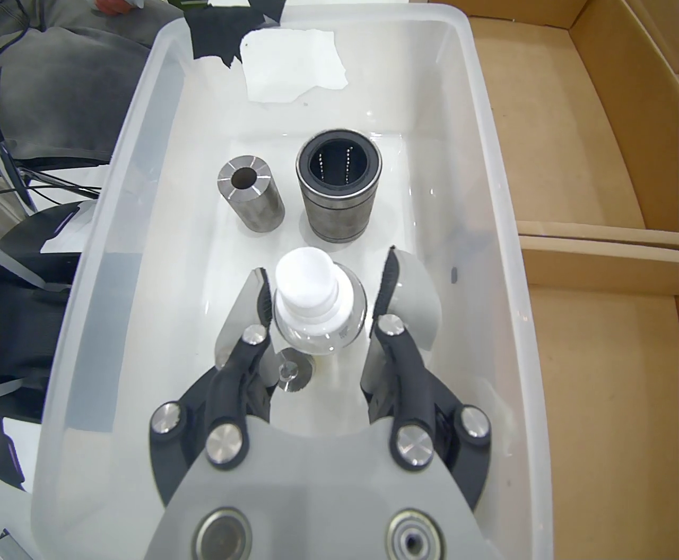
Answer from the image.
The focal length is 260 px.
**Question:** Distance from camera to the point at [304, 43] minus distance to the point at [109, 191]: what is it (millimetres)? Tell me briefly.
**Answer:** The point at [304, 43] is farther by 44 millimeters.

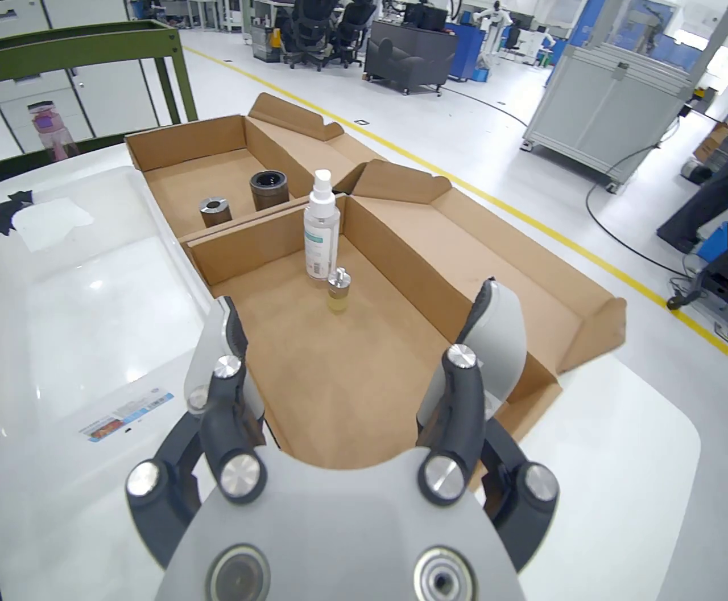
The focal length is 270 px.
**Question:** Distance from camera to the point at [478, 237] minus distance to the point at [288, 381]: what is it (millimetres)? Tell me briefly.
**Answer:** The point at [478, 237] is farther by 184 millimeters.

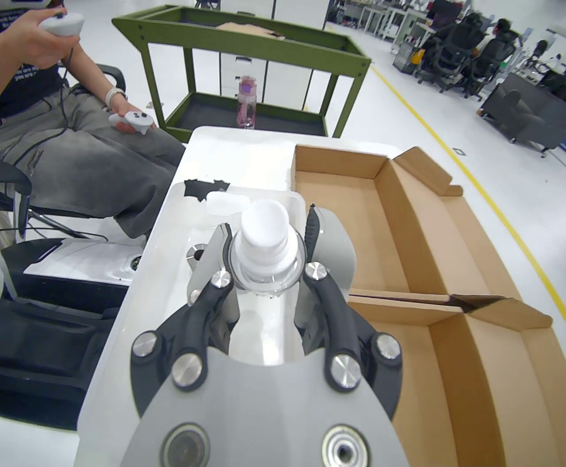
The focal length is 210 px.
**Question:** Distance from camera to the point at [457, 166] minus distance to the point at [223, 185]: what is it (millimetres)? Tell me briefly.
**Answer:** The point at [457, 166] is farther by 1482 millimeters.

